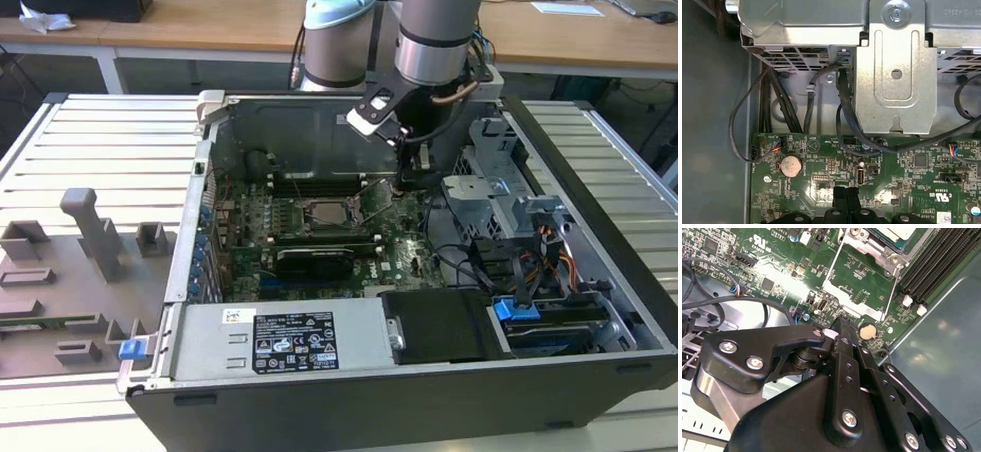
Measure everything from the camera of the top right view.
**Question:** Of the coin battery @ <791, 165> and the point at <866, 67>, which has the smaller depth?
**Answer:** That would be the point at <866, 67>.

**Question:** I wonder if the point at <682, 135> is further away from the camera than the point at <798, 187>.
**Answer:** no

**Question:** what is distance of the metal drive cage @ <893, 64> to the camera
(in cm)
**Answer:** That's 13.6 cm.

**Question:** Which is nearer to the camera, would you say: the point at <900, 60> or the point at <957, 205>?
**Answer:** The point at <900, 60> is the nearer one.

